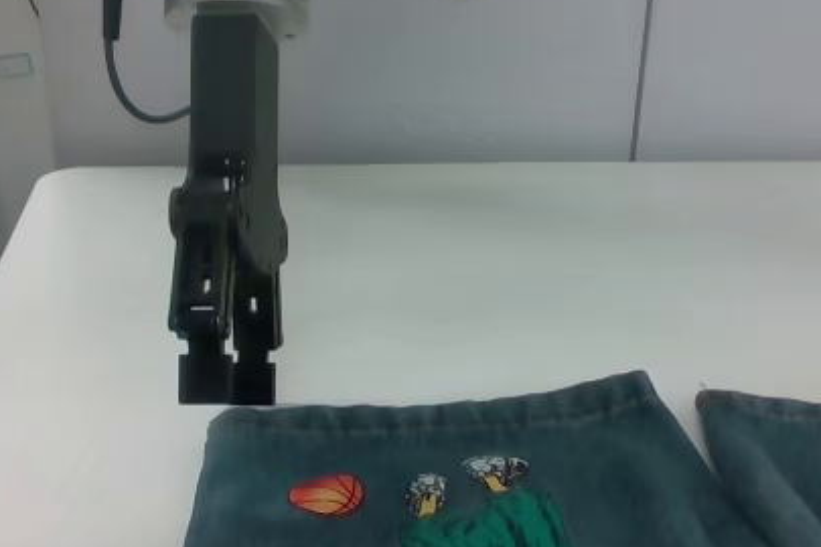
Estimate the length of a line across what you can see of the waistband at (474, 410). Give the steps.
Actual span ≈ 19.3 cm
Endpoints: (209, 436), (655, 393)
Apparent span = √((655 - 209)² + (436 - 393)²) = 448 px
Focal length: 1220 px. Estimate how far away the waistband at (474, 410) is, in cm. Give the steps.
Distance from the camera = focal length · actual span / apparent span = 1220 · 19.3 / 448 = 52.6 cm
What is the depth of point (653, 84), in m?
0.852
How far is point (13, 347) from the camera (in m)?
0.570
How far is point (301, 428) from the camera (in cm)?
50.5
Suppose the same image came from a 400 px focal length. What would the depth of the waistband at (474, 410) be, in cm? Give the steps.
Distance from the camera = focal length · actual span / apparent span = 400 · 19.3 / 448 = 17.2 cm
